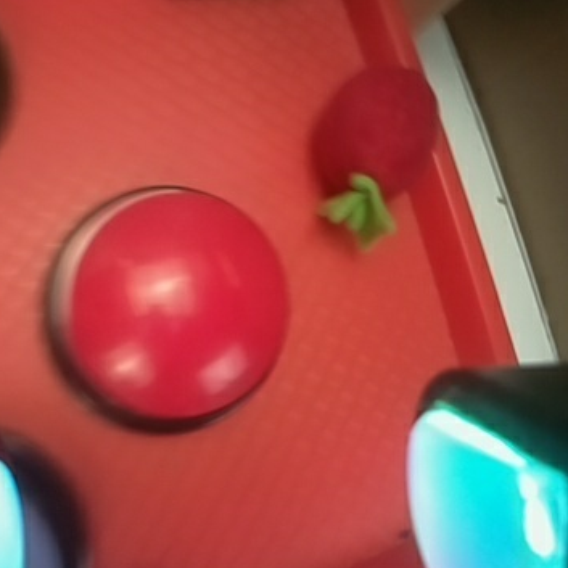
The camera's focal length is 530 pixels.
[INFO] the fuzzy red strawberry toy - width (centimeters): 4.4
